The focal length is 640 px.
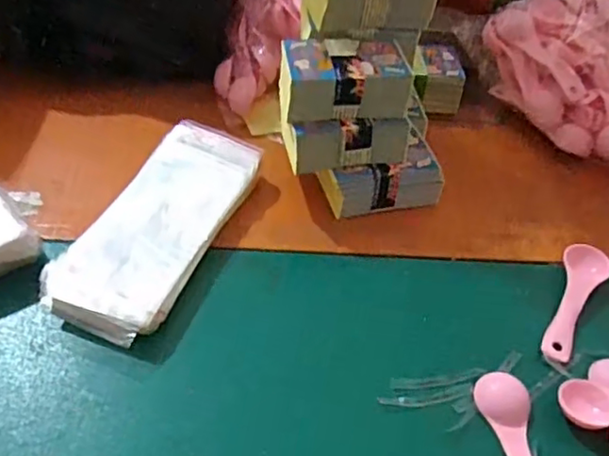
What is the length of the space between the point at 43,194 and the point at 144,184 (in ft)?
0.285

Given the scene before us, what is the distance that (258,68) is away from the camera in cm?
58.4

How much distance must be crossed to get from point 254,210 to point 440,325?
0.172 meters

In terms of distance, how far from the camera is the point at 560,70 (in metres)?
0.592

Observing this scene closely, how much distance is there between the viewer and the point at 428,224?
51.9 centimetres

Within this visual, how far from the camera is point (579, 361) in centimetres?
44.7

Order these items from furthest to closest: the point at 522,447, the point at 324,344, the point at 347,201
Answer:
the point at 347,201, the point at 324,344, the point at 522,447

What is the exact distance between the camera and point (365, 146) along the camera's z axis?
495mm

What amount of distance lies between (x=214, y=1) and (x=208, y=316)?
299 millimetres

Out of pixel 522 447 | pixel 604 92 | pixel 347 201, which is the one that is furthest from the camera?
pixel 604 92

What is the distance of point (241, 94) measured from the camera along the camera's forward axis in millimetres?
590

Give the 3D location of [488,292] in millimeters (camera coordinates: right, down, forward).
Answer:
(140, 49, 484)

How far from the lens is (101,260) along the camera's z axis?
44.0cm

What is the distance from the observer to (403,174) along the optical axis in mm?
515

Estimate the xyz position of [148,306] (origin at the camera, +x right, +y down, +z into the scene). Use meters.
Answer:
(-0.103, 0.052, 0.419)

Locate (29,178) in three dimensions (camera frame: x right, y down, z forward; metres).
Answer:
(-0.222, -0.040, 0.515)

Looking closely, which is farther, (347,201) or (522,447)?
(347,201)

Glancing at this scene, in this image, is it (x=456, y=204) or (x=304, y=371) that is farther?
(x=456, y=204)

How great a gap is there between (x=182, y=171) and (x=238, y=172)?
44 mm

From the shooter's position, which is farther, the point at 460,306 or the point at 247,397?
the point at 460,306

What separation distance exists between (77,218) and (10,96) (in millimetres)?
158

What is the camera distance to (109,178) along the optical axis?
539 millimetres

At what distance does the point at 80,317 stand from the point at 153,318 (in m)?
0.047
